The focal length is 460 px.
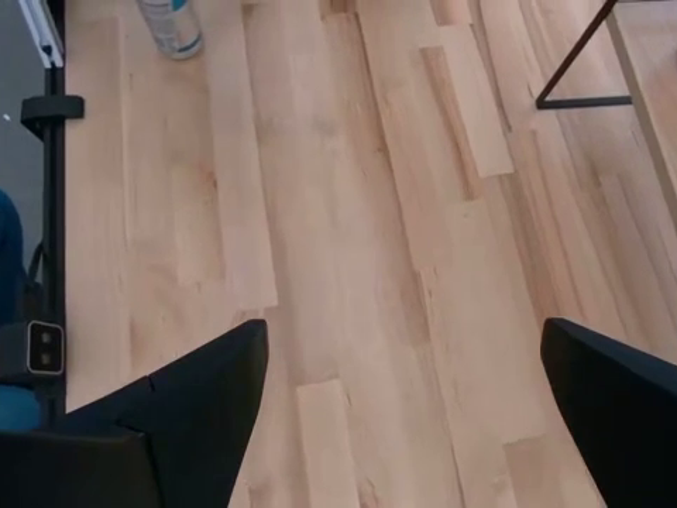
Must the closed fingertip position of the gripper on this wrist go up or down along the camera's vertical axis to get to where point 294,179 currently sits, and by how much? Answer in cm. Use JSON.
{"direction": "up", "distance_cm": 9.7}

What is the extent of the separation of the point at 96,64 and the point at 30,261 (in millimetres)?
229

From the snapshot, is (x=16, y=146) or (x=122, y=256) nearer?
(x=122, y=256)

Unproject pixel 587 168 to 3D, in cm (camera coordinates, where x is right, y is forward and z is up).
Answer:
(28.0, 49.6, 9.6)

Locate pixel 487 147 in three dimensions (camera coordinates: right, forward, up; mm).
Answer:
(167, 501, 119)

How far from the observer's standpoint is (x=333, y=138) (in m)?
0.499

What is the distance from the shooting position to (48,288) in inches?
17.29

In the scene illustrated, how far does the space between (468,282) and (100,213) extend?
374 mm

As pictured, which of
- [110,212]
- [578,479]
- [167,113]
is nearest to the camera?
[578,479]

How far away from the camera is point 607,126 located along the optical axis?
1.683 ft

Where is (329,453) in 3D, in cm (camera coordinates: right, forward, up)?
(-0.8, 40.5, -17.7)

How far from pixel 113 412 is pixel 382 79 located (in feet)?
1.694

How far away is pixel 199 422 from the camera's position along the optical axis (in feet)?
0.243

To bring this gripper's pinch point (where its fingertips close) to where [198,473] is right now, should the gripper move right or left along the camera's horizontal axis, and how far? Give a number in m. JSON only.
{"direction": "left", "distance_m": 0.040}

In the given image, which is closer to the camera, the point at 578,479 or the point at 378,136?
the point at 578,479

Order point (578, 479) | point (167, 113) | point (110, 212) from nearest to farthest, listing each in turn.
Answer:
point (578, 479)
point (110, 212)
point (167, 113)

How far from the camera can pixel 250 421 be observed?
0.313ft

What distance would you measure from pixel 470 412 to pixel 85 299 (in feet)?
1.233

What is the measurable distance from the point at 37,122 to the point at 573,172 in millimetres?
576

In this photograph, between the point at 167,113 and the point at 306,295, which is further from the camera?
the point at 167,113

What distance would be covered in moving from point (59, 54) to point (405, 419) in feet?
1.727

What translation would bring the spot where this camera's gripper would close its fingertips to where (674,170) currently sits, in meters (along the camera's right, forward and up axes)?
(0.241, 0.225, 0.084)

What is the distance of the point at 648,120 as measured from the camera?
34.8 cm

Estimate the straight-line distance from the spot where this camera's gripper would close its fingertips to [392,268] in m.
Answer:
0.351

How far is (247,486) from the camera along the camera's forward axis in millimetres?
396

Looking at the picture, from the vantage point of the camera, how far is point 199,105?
0.507 meters

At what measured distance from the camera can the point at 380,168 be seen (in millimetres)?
490
